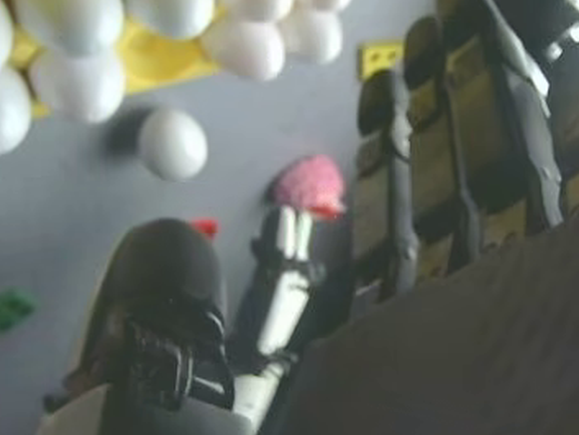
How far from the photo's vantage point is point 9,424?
0.683 metres

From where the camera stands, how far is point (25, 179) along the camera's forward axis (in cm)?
39.2

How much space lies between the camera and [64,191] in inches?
16.56

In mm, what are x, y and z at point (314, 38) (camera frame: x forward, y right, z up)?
(330, 14, 110)

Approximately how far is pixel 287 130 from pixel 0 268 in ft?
0.801

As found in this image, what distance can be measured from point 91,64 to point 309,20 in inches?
4.85

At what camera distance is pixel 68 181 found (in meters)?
0.415

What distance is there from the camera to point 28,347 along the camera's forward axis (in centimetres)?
57.0

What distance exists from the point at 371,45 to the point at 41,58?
0.275 m

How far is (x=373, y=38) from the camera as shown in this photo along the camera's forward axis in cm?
46.4

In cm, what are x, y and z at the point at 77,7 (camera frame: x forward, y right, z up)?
(24.4, -8.7, 8.9)

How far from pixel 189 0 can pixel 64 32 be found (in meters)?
0.055

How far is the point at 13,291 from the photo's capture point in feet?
1.587

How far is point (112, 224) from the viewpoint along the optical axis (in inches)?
19.02

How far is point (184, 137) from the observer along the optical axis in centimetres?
40.2

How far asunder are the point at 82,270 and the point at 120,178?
0.117 m

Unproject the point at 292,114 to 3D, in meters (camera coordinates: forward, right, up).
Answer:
(0.495, 0.003, 0.094)

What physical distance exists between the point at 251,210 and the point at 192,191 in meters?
0.106
